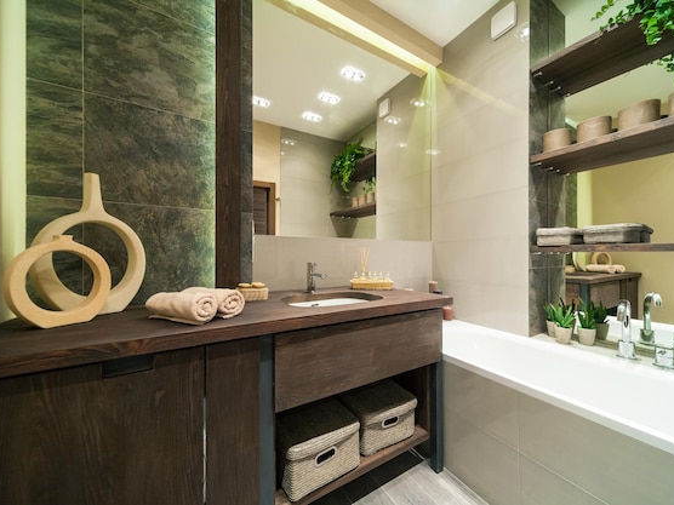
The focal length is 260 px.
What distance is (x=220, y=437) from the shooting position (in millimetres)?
796

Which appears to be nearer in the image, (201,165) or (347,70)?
(201,165)

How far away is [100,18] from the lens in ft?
3.54

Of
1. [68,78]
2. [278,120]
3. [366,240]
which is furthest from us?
[366,240]

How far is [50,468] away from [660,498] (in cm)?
161

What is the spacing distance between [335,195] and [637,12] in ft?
5.48

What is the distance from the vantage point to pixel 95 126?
1.07m

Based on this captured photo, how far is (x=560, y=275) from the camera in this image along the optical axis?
1746mm

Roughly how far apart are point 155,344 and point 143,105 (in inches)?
41.4

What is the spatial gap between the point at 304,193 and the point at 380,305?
0.94 m

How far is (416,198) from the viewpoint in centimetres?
223

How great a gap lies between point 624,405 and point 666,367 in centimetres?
25

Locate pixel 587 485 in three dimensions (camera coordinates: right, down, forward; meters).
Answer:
(0.86, 0.79, 0.89)

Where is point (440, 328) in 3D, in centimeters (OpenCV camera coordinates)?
(53, 39, 134)

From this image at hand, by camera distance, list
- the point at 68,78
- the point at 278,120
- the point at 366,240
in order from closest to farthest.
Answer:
the point at 68,78
the point at 278,120
the point at 366,240

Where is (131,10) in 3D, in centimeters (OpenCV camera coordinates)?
(-86, -102, 113)

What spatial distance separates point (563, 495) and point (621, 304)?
40.1 inches

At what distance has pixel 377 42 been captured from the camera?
193 centimetres

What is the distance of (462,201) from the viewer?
2.01 metres

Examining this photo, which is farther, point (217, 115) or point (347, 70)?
point (347, 70)

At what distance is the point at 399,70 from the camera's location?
6.81ft

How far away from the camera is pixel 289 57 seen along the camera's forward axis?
1613mm

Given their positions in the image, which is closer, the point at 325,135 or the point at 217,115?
the point at 217,115
